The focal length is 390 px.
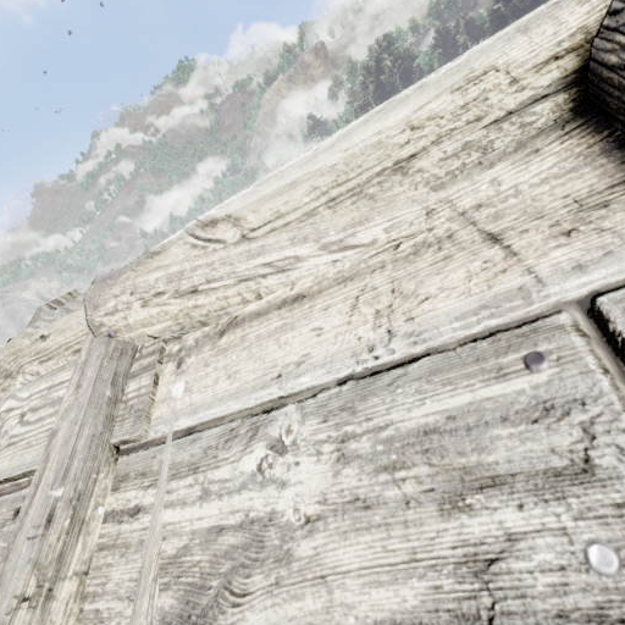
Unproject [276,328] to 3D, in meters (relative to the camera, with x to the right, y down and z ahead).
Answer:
(-0.11, 0.05, 1.21)

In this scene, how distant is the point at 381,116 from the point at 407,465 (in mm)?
965

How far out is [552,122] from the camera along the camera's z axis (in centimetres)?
108

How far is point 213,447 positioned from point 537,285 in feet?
2.95

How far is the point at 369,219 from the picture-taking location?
1218mm

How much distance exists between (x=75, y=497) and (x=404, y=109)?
1.52 metres

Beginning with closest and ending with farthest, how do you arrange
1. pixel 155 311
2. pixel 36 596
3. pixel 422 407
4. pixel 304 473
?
pixel 422 407
pixel 304 473
pixel 36 596
pixel 155 311

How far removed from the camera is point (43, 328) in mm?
1815

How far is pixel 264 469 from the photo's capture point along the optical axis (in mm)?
934

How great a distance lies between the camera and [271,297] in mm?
1322

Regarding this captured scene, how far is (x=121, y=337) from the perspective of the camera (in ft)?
5.15

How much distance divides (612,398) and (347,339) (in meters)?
0.56

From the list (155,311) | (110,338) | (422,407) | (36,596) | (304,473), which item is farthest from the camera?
(110,338)

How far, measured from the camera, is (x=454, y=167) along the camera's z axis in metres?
1.18

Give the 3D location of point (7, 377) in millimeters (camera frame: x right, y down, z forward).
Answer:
(-1623, 351, 2030)

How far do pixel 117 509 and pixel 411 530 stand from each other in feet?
2.99

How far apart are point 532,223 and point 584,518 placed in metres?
0.63

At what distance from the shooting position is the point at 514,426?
0.70 meters

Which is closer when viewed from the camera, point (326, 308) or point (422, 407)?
point (422, 407)

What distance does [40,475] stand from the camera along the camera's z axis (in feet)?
4.08

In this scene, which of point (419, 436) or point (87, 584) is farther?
point (87, 584)

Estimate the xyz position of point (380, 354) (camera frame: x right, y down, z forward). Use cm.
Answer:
(16, 10, 95)
